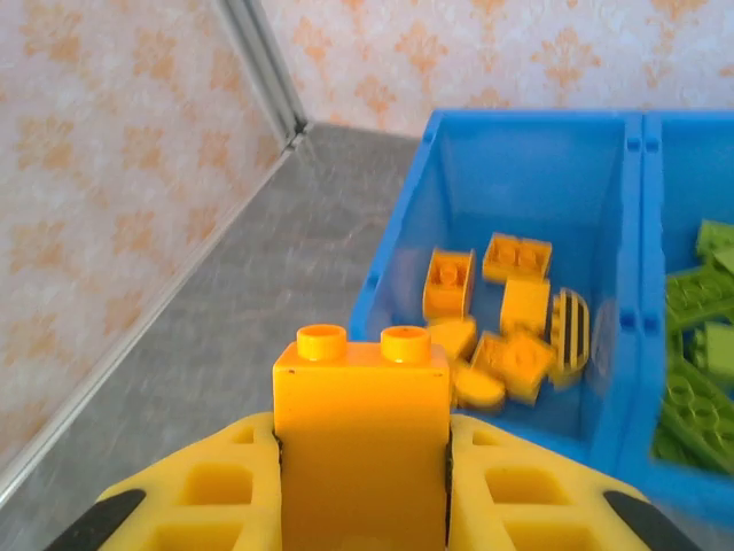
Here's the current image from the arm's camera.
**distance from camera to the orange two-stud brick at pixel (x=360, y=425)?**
3.1 in.

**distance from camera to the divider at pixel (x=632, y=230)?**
10.1 in.

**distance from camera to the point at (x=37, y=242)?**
16.5 in.

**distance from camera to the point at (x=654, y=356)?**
8.4 in.

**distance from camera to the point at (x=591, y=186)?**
14.1 in.

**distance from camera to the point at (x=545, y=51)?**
15.4 in.

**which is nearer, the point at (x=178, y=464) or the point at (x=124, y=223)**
The point at (x=178, y=464).

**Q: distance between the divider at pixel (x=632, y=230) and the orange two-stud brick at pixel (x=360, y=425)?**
9.4 in.

